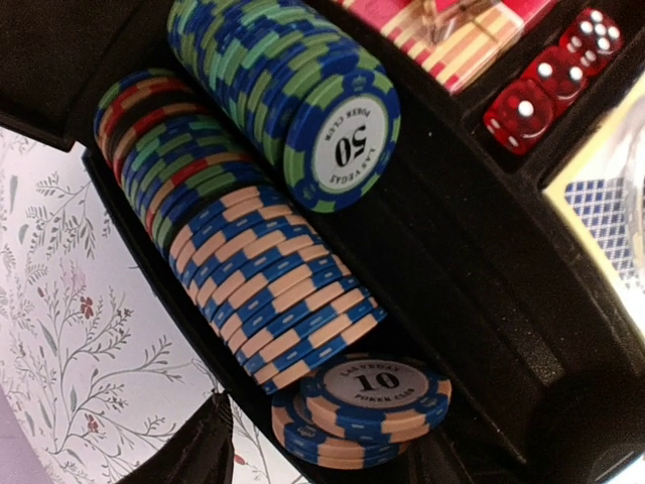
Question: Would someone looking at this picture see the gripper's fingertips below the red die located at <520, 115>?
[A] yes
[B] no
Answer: A

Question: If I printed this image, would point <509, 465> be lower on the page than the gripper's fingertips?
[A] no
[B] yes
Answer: B

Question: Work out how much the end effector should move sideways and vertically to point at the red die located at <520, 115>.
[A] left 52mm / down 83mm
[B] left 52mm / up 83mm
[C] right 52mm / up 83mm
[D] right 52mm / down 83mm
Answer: C

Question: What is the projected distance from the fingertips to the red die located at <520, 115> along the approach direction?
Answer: 20mm

